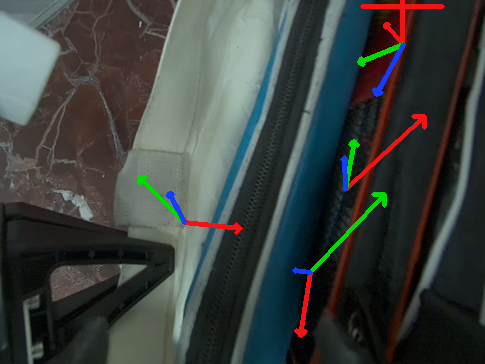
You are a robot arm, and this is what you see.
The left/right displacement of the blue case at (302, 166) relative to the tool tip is 1.3 inches to the right.
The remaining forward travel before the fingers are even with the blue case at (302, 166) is 1.6 inches.
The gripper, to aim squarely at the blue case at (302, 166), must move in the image up.
